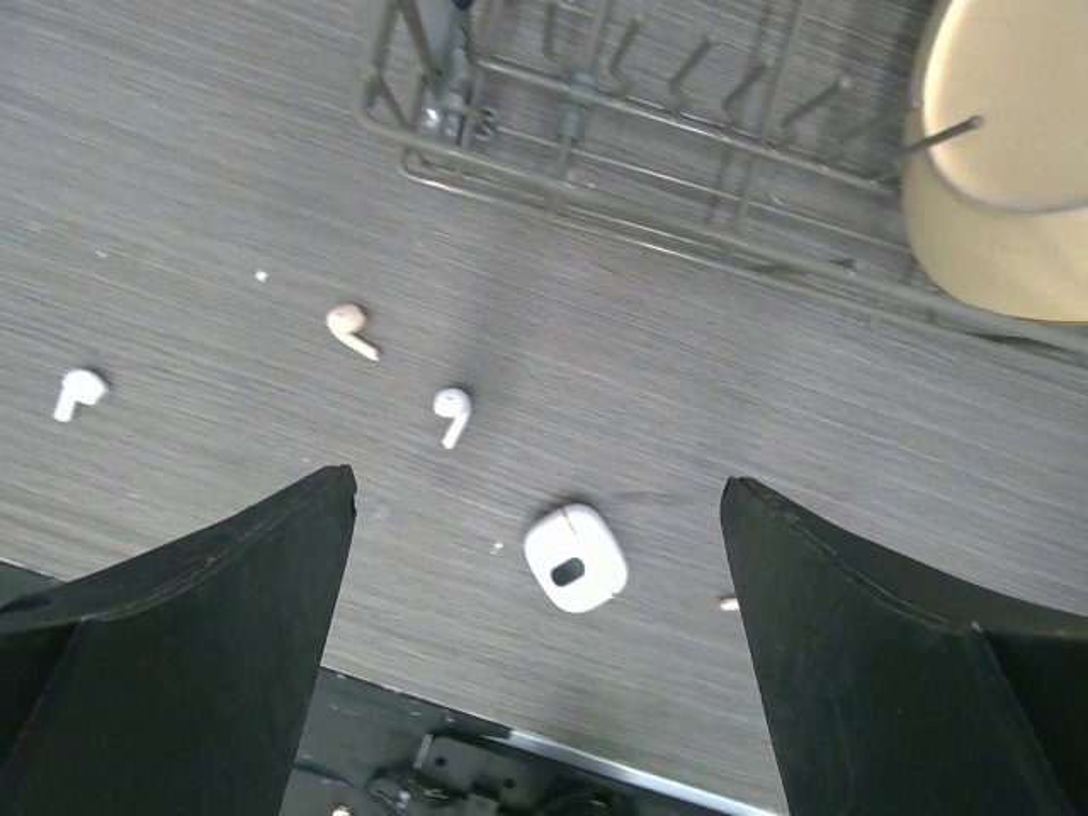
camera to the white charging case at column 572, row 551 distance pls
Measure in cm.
33
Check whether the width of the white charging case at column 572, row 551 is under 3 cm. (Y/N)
N
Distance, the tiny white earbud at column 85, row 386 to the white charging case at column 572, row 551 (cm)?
26
